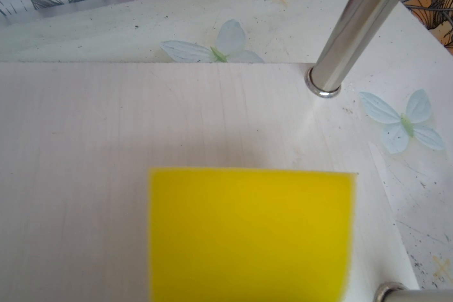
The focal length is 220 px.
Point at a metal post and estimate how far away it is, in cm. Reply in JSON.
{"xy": [367, 10], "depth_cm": 12.1}
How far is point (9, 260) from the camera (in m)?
0.11
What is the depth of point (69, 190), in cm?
12.2
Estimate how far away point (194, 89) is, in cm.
15.7
